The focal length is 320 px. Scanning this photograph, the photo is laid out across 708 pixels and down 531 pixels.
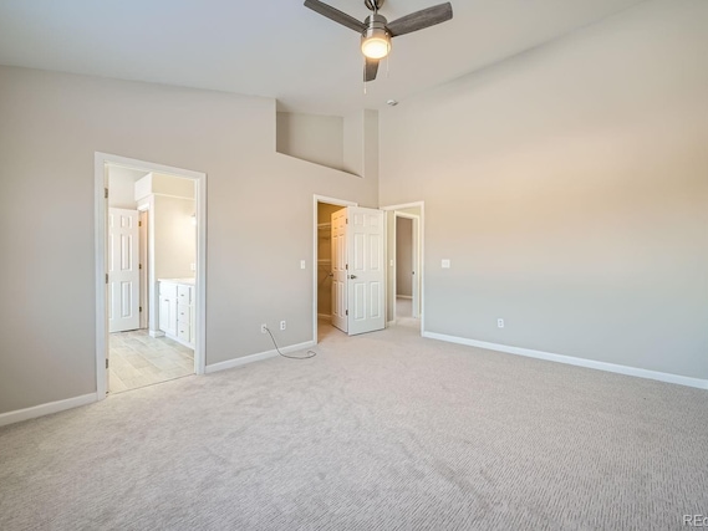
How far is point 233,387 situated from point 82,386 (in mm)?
1183

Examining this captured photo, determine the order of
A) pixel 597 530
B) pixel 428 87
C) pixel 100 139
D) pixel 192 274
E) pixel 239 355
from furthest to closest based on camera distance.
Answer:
1. pixel 192 274
2. pixel 428 87
3. pixel 239 355
4. pixel 100 139
5. pixel 597 530

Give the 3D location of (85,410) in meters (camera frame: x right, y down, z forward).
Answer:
(-2.16, 1.17, 2.65)

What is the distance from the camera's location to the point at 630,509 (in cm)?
150

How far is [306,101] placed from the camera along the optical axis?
4.31 meters

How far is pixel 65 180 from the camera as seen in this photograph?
8.66 feet

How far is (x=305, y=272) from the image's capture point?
4373mm

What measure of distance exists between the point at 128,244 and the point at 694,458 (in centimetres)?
699

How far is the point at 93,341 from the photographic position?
279 cm

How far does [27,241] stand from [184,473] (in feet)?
7.00

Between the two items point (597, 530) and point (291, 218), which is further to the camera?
point (291, 218)

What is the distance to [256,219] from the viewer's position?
3835 millimetres

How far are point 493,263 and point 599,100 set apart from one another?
2.08 m

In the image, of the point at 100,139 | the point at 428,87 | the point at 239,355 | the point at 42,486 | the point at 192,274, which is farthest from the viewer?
the point at 192,274

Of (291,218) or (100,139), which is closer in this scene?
(100,139)

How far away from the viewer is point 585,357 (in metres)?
3.45

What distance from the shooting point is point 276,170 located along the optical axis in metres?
4.00

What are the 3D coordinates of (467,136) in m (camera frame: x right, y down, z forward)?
(1.58, -1.80, 4.38)

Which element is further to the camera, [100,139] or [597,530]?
[100,139]

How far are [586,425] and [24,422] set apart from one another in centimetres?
418

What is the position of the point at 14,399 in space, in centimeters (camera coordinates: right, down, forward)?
(-254, 101, 248)

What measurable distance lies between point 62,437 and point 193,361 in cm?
159

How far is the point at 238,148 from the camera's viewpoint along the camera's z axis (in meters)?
3.66
